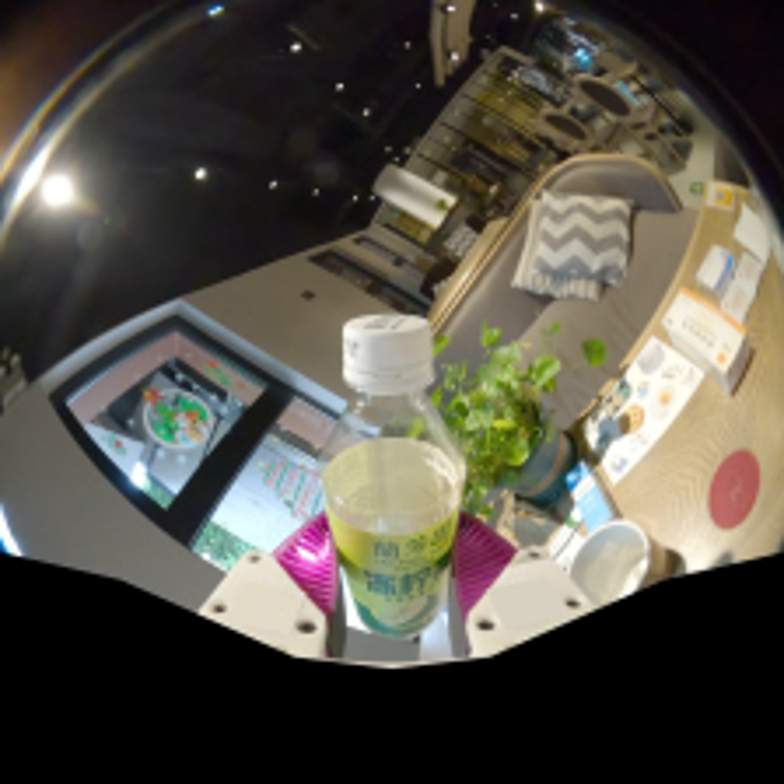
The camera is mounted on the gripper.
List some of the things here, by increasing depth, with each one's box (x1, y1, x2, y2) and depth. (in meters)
- white printed paper: [553, 532, 584, 570]; 0.321 m
- white printed paper: [584, 336, 704, 483]; 0.335 m
- white printed paper: [546, 525, 578, 560]; 0.352 m
- green potted plant: [434, 326, 606, 518]; 0.363 m
- gray chevron pillow: [532, 192, 630, 287]; 0.840 m
- gray chevron pillow: [511, 200, 602, 301]; 1.106 m
- framed display screen: [52, 318, 336, 570]; 1.188 m
- white cylindrical lamp: [374, 164, 458, 231]; 4.231 m

